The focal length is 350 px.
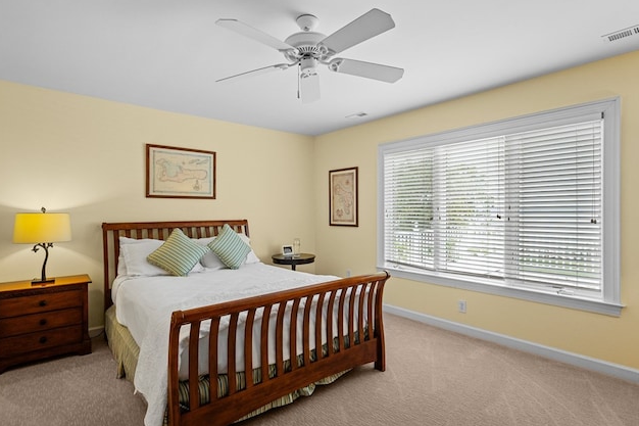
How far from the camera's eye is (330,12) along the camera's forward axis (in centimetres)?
209

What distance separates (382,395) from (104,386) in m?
2.05

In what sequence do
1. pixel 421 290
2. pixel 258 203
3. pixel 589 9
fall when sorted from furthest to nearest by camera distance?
1. pixel 258 203
2. pixel 421 290
3. pixel 589 9

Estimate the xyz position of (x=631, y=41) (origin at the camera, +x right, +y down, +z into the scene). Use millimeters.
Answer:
(2202, -1210, 2449)

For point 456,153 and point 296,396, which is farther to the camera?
point 456,153

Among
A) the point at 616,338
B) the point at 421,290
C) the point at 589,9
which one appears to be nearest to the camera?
the point at 589,9

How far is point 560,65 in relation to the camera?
287cm

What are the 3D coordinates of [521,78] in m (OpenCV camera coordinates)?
(1.82, -1.22, 3.13)

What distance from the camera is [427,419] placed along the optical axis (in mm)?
2209

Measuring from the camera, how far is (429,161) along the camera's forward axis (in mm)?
4046

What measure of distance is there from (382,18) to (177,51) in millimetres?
1650

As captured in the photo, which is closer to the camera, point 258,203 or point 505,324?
point 505,324

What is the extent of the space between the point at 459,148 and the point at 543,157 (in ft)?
2.74

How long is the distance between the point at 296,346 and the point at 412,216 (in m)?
2.43

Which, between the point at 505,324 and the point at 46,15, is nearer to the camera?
the point at 46,15

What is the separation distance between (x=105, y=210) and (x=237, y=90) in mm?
1939

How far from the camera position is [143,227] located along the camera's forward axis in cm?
392

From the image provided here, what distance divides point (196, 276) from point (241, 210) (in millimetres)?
1515

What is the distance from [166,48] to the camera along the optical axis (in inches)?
101

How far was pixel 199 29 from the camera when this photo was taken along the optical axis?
2286 millimetres

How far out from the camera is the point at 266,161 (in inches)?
199

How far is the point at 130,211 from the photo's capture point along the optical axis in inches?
155

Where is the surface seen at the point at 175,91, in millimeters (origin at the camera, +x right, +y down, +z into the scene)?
(-1434, -1206, 3460)
